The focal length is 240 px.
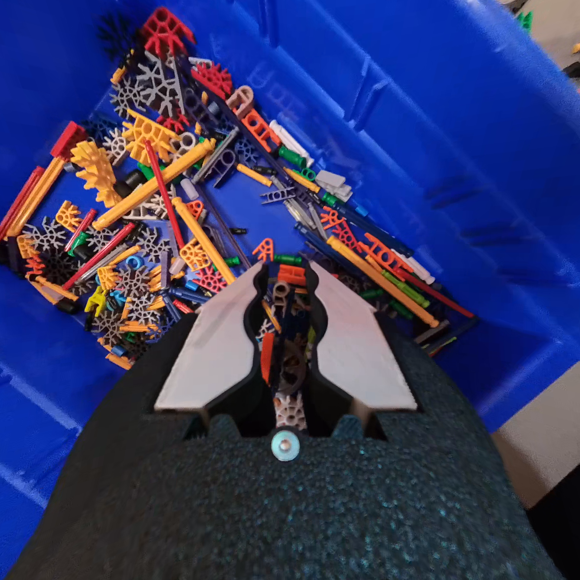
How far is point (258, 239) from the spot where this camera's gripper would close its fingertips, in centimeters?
2.7

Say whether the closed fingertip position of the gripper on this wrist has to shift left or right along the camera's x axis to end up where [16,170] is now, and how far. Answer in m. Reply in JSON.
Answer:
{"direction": "left", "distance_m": 0.159}

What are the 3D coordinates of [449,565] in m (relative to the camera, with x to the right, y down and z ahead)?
(0.024, 0.042, 0.037)

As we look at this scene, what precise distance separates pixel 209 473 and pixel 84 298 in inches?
6.87

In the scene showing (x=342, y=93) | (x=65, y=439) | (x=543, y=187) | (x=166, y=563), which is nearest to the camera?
(x=166, y=563)

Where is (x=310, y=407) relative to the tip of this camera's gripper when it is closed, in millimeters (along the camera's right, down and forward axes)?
(13, 92, 7)

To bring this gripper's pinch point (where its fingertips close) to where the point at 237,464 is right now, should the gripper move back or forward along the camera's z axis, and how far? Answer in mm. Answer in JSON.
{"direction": "back", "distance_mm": 103}

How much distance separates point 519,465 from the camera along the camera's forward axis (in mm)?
176

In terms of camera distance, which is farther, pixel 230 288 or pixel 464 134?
pixel 230 288

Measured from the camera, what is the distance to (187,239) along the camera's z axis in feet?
0.522

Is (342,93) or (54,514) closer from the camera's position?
(54,514)

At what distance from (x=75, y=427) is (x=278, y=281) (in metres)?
0.128

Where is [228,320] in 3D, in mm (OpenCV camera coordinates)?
(-23, 11, 90)

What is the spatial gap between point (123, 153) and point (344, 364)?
0.174m

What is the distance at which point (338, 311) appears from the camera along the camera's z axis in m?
0.094

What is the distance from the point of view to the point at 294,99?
0.115 metres

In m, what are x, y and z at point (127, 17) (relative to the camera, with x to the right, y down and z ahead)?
(-0.085, -0.143, 0.128)

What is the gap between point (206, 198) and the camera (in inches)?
5.90

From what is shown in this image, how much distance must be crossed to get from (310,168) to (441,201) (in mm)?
81

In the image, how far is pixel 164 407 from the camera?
62 mm

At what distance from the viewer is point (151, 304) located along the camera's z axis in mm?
161

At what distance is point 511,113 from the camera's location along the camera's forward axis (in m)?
0.060

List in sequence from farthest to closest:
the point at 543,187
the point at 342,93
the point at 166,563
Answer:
the point at 342,93, the point at 543,187, the point at 166,563

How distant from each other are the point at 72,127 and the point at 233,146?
0.290 feet

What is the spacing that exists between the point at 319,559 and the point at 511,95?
10.2 centimetres

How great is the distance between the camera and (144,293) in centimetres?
15.5

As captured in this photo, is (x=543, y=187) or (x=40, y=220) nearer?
(x=543, y=187)
